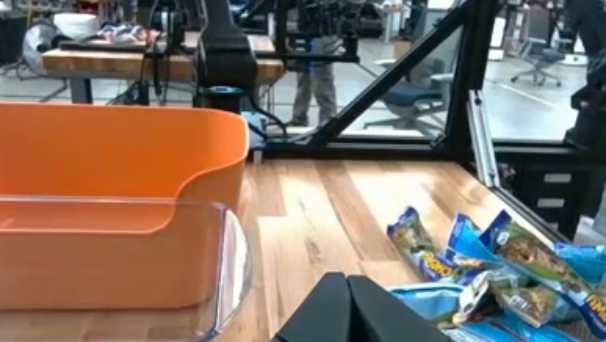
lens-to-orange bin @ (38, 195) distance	52 cm.
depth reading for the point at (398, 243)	50 cm.
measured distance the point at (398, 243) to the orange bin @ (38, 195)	37 cm.
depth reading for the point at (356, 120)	79 cm.
